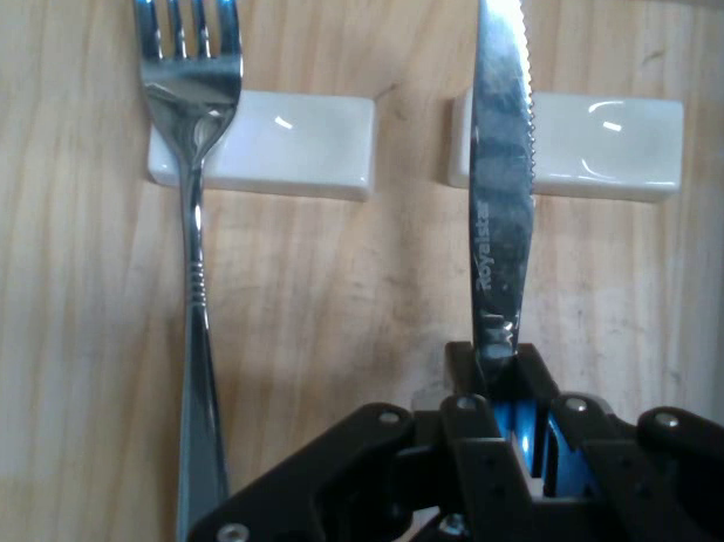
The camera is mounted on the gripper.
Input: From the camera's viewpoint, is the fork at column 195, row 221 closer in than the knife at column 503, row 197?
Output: No.
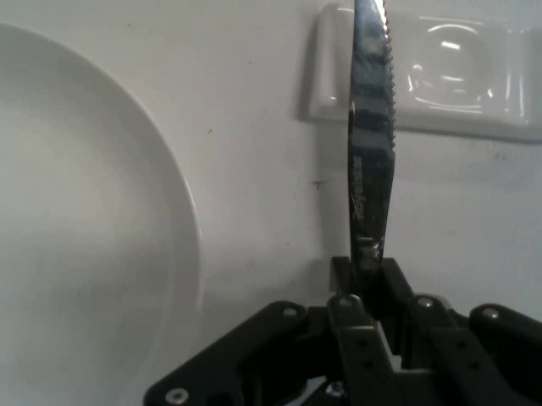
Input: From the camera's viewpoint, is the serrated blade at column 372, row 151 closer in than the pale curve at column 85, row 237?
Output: Yes.
